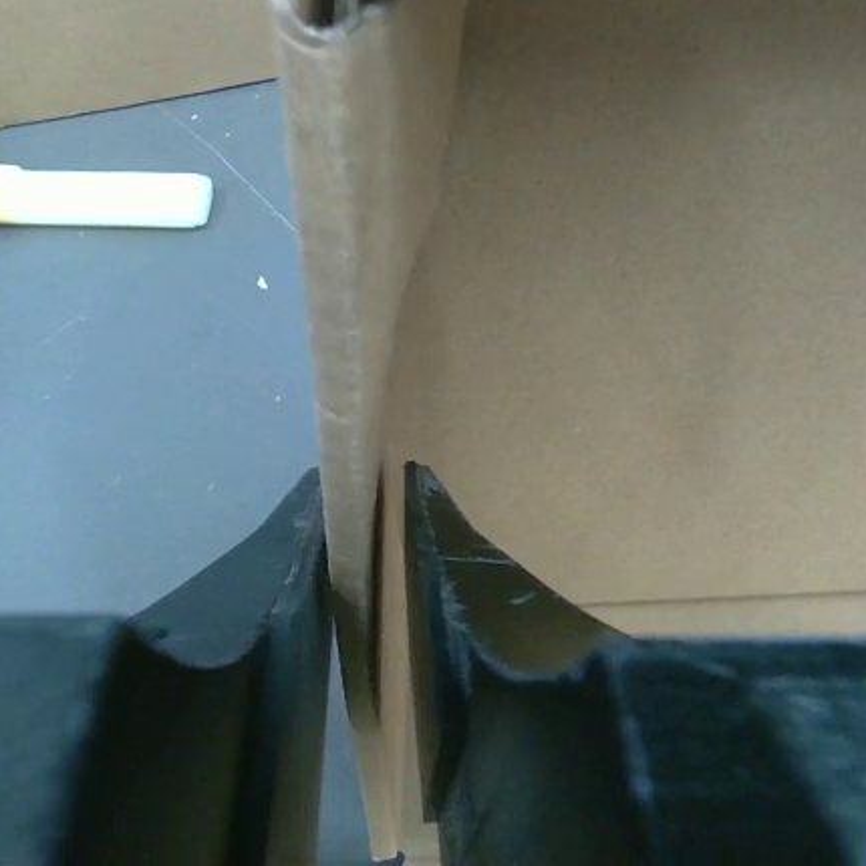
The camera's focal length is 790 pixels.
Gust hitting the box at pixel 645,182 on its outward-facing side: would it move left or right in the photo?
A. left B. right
A
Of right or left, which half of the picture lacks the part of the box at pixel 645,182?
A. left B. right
A
